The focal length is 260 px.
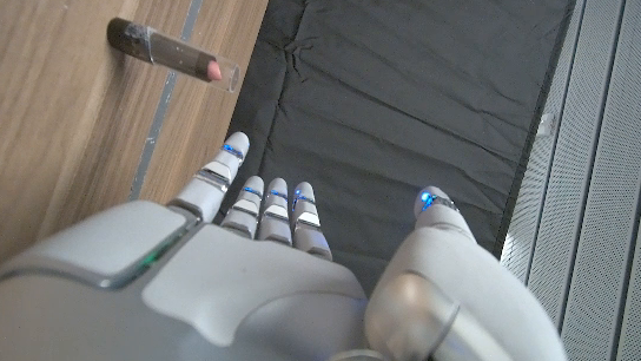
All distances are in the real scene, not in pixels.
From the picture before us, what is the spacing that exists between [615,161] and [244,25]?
1699 millimetres

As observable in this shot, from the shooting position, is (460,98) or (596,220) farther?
(596,220)

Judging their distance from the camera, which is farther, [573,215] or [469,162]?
[573,215]

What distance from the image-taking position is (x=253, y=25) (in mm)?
472

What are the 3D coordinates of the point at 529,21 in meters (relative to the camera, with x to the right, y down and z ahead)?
(0.620, -0.434, 0.751)

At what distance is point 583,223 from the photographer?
4.081 feet

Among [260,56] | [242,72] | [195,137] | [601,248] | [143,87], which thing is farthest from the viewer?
[601,248]

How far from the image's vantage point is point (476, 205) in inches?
30.49

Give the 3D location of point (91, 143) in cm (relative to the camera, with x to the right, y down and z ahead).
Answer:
(-15.2, -2.3, 17.7)

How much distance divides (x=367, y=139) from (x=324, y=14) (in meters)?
0.30

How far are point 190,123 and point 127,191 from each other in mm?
115

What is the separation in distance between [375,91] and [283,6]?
0.954 feet

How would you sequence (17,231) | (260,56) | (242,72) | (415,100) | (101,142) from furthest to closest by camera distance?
1. (415,100)
2. (260,56)
3. (242,72)
4. (101,142)
5. (17,231)

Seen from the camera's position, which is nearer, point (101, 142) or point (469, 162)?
point (101, 142)

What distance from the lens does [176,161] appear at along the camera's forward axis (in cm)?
31.9

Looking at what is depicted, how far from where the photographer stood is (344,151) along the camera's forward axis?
0.66 meters

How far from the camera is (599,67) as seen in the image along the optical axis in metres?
1.22

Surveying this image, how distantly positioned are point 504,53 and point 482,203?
1.363 feet

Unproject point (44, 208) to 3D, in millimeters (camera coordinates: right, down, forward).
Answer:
(-162, 15, 158)

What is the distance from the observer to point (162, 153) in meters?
0.28

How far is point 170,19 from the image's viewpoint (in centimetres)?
22.0

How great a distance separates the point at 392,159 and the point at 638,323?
124.2 cm

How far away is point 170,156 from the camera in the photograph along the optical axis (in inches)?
11.72
